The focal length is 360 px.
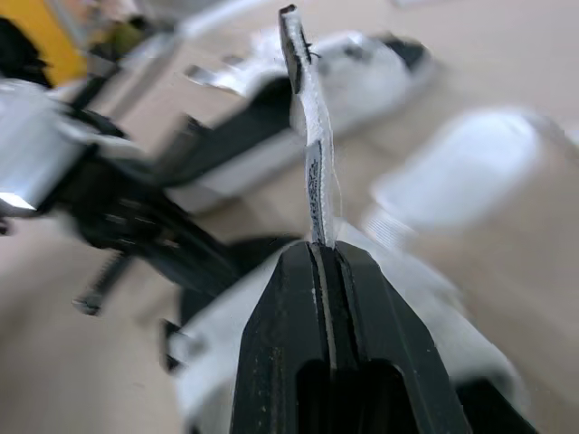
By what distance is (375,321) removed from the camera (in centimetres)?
6.2

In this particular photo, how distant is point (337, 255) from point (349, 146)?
8.30 inches

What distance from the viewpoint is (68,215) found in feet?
0.552

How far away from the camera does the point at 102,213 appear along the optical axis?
174mm

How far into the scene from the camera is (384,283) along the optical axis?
2.82 inches

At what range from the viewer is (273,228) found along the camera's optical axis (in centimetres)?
24.0

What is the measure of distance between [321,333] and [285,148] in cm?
21.8

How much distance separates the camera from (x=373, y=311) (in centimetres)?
6.3

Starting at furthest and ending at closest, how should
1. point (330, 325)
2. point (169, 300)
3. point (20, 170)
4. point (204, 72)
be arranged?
point (204, 72) > point (169, 300) > point (20, 170) > point (330, 325)

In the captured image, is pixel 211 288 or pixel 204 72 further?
pixel 204 72

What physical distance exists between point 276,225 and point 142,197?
0.295 ft

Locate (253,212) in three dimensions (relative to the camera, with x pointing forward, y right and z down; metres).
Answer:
(0.257, -0.026, -0.004)

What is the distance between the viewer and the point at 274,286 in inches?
2.79

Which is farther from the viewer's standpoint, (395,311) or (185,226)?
(185,226)

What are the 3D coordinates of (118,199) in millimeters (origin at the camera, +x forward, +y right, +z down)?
(178, -87, -10)

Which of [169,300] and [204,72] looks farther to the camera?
[204,72]

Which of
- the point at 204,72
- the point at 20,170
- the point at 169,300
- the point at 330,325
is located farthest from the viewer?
the point at 204,72

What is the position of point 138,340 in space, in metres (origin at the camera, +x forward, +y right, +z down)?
(0.203, -0.088, 0.071)

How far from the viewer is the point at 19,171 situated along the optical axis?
14.4cm

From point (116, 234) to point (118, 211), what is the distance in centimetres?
1.2

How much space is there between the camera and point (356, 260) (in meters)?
0.077

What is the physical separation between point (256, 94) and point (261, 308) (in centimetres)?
26.9

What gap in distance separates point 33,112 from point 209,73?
35.2 centimetres
